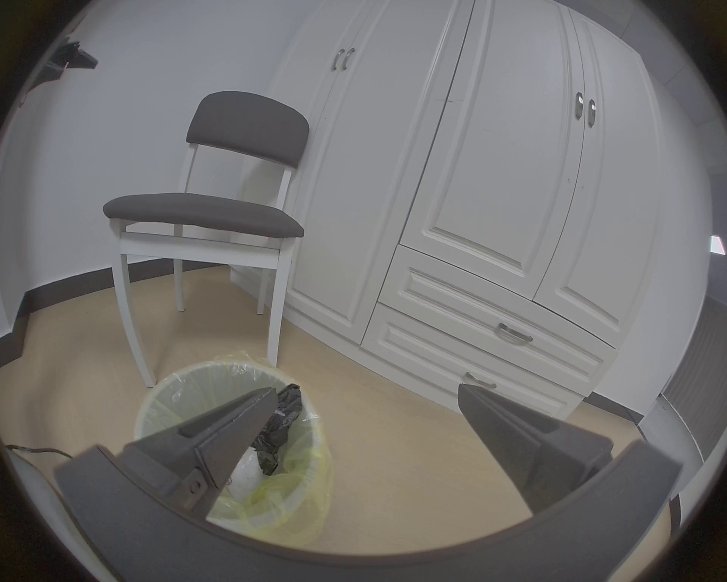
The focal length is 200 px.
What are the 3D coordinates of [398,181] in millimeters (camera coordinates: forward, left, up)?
(494, -96, 303)

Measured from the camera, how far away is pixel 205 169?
0.712 metres

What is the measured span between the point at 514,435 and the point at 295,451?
10.44 inches

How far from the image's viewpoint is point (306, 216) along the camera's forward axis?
2.087 ft

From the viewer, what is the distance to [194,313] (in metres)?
0.609

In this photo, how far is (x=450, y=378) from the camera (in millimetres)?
558

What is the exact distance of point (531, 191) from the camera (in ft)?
1.196

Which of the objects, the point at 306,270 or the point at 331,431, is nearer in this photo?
the point at 331,431

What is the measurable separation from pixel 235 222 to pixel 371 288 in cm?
41.2

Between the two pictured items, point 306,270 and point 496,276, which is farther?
point 306,270

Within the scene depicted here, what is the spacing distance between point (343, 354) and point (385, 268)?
1.199ft

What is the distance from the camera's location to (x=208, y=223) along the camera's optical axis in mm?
251

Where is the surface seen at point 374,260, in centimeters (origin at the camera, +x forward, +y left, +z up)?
(57.5, -3.1, 9.2)

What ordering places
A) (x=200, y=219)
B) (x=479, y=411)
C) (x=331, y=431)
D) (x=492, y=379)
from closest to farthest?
1. (x=479, y=411)
2. (x=200, y=219)
3. (x=331, y=431)
4. (x=492, y=379)

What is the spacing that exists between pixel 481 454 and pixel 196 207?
3.029 feet

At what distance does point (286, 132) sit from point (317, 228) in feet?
1.128

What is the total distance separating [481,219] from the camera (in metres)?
0.435

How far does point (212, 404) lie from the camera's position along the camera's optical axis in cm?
23.4

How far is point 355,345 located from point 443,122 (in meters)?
0.740

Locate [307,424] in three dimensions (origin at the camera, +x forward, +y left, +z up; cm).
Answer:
(22.2, 7.4, -17.4)

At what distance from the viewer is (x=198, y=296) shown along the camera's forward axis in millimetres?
703

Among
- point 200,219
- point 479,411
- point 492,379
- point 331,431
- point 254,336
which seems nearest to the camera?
point 479,411

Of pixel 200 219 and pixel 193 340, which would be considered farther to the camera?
pixel 193 340
